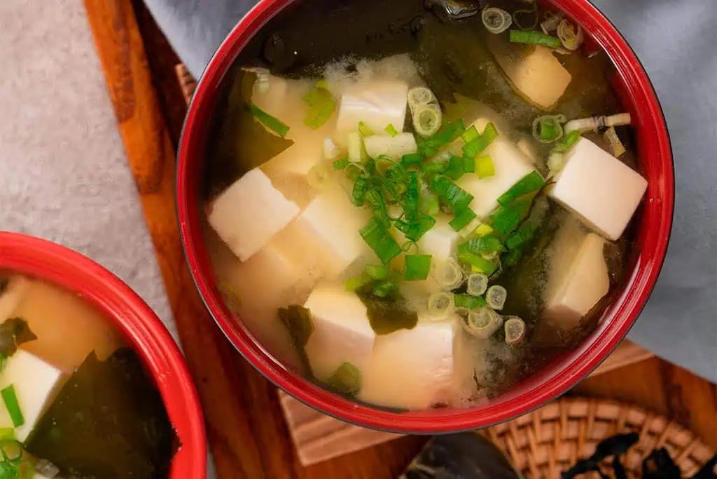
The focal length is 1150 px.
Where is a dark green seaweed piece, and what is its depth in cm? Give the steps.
Position in the image: (386, 311)
Edges: (356, 292), (413, 327)
Apparent size = √((413 - 356)² + (327 - 292)²) = 67 px
True size ≈ 1.7 cm
Depth = focal length × true size / apparent size = 1150 × 1.7 / 67 = 29.2 cm
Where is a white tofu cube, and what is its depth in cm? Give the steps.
Position in the image: (599, 189)
Edges: (566, 153), (628, 221)
Apparent size = √((628 - 566)² + (221 - 153)²) = 92 px
True size ≈ 2.2 cm
Depth = focal length × true size / apparent size = 1150 × 2.2 / 92 = 27.5 cm
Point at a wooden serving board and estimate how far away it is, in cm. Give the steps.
Position in the image: (351, 437)
Edges: (279, 390), (652, 355)
Apparent size = √((652 - 279)² + (390 - 355)²) = 375 px
True size ≈ 10.4 cm
Depth = focal length × true size / apparent size = 1150 × 10.4 / 375 = 31.9 cm
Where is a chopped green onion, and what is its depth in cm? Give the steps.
Position in the image: (534, 38)
Edges: (510, 34), (560, 42)
Apparent size = √((560 - 510)² + (42 - 34)²) = 51 px
True size ≈ 1.2 cm
Depth = focal length × true size / apparent size = 1150 × 1.2 / 51 = 27.1 cm
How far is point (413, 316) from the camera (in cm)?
28.5
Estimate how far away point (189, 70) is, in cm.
31.1
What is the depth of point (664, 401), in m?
0.334
